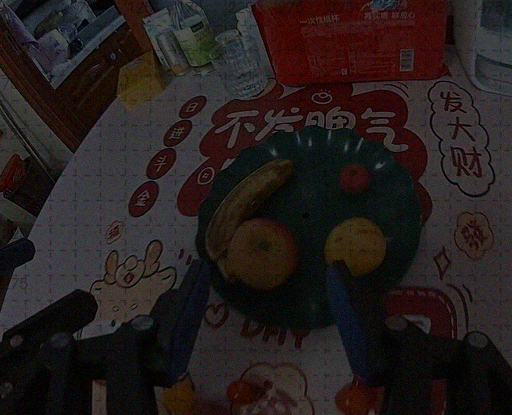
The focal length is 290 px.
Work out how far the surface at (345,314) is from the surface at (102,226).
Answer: 0.422 metres.
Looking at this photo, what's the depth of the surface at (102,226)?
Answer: 0.414 metres.
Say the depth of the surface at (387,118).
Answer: 0.357 metres.
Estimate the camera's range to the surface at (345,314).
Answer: 0.091 metres.
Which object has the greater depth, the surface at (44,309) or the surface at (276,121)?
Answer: The surface at (276,121).
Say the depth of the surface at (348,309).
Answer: 0.087 metres.
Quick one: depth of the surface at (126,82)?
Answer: 0.570 metres.
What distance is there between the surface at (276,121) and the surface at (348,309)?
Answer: 0.366 metres.
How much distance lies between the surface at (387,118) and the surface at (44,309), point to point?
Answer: 0.414 metres.
